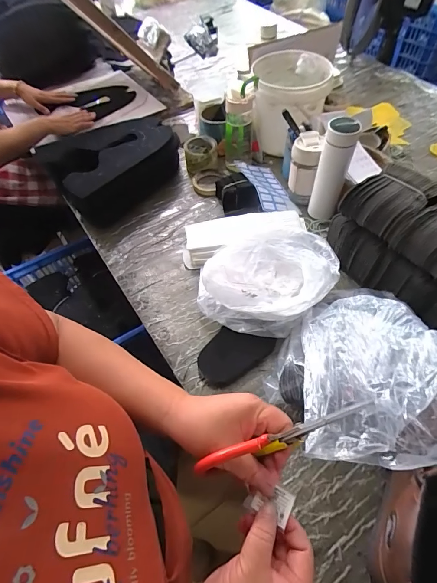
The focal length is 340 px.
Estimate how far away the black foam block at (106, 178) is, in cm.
89.4
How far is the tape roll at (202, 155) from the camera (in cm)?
94.9
